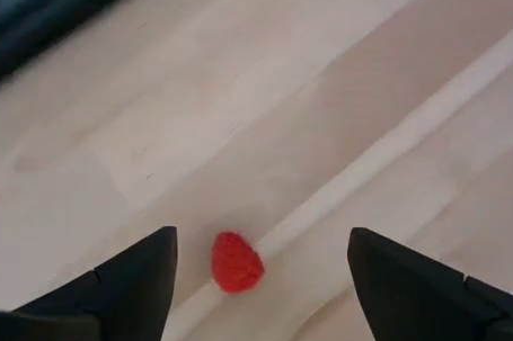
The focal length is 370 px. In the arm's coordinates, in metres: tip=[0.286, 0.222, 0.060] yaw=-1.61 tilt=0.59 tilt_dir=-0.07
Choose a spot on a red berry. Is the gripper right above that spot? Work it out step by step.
Red berry: at (237, 261)
Spot straight below the gripper: (242, 253)
Gap right in the picture ~ -0.003 m
Gap up in the picture ~ -0.004 m
Picture right, in the arm's axes = (cos(yaw), sin(yaw)) = (cos(-1.61), sin(-1.61)) = (-0.039, -0.999)
Picture up, in the arm's axes = (-sin(yaw), cos(yaw)) = (0.999, -0.039)
Move = gap right * picture right + gap up * picture up = -0.003 * (-0.039, -0.999) + (-0.004) * (0.999, -0.039) = (-0.004, 0.003) m
Target = tip + move = (0.286, 0.222) + (-0.004, 0.003) = (0.282, 0.225) m
Length of the move = sqrt((-0.004)**2 + 0.003**2) = 0.005 m
Lined up (within 0.02 m)? 0.005 < 0.02, so yes
